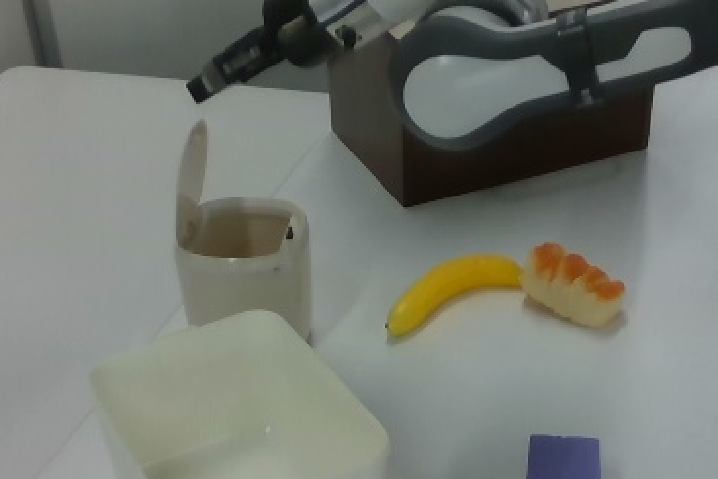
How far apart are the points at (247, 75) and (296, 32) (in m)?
0.084
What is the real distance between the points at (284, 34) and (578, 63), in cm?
27.5
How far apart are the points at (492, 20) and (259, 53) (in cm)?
22.7
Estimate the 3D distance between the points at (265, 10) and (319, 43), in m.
0.058
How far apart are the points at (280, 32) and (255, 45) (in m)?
0.031
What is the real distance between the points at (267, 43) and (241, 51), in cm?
2.7
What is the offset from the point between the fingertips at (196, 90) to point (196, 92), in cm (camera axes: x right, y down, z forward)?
0.2, 0.6, -1.7
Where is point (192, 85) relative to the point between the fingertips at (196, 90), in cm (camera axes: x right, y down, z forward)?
-0.2, -0.1, -1.9
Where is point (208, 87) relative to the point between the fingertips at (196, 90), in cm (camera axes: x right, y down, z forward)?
1.4, 0.2, -2.6
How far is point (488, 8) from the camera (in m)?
0.918
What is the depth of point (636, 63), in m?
0.850
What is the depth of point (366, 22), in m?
0.979
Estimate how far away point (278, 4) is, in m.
1.014
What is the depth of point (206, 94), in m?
1.124
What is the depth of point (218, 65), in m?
1.036
